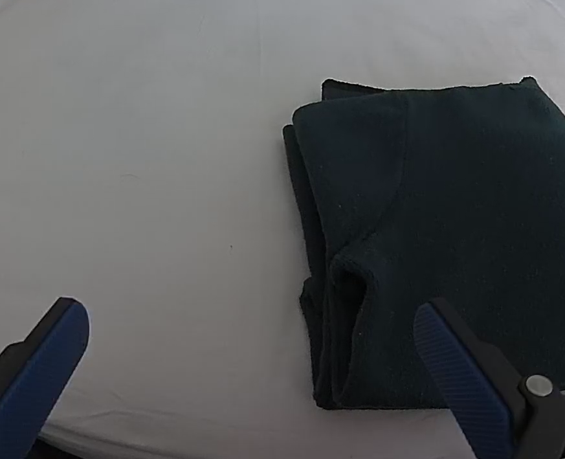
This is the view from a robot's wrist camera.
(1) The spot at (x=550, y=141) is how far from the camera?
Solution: 24.7 centimetres
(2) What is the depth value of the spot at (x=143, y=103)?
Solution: 33.9 centimetres
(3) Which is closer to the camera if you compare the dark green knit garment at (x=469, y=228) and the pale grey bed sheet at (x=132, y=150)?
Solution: the dark green knit garment
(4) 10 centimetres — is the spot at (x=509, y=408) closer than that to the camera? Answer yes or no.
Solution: yes
